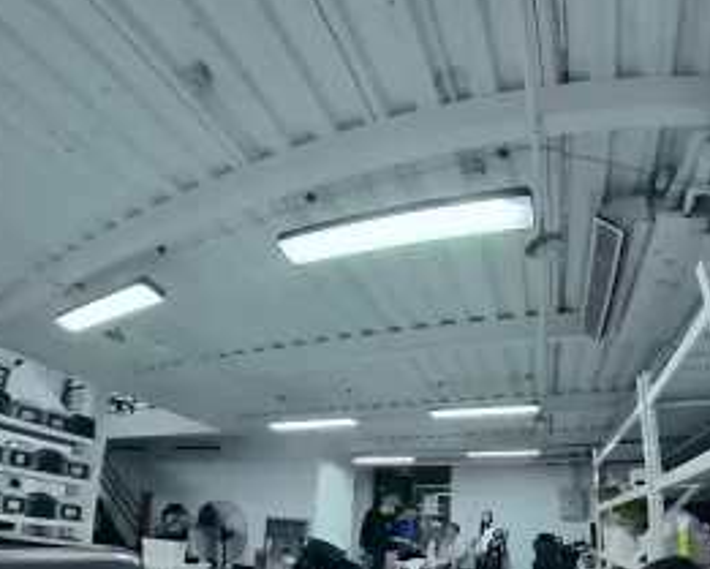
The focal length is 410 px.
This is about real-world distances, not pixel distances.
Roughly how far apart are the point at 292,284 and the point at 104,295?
3.727 ft

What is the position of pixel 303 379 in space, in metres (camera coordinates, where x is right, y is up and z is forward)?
(-0.502, -0.881, 3.865)

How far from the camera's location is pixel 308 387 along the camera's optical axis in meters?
4.003

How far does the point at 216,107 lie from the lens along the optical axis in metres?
1.815

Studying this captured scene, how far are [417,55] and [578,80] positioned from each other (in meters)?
0.625

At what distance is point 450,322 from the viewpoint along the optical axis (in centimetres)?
301.6

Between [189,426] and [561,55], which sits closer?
[561,55]

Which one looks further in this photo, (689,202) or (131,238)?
(131,238)

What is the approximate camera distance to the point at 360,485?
12.060ft

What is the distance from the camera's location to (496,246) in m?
2.327

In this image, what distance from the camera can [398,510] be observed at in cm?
339.0

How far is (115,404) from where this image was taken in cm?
405.5

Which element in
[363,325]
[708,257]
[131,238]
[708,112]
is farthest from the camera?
[363,325]

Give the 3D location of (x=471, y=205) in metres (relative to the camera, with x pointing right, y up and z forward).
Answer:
(0.456, 0.327, 1.665)

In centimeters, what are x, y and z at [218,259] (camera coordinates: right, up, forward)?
(-82.9, 16.9, 259.7)

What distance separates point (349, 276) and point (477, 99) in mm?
1326

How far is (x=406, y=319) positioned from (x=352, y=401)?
153.7 centimetres

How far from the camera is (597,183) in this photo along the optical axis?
187.7cm

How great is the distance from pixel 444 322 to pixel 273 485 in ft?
7.356

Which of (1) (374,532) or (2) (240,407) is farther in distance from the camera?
(2) (240,407)

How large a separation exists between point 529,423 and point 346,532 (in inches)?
81.43

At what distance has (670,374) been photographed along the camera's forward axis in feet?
4.196

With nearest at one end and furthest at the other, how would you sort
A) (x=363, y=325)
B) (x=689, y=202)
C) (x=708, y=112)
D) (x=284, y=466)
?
1. (x=708, y=112)
2. (x=689, y=202)
3. (x=363, y=325)
4. (x=284, y=466)
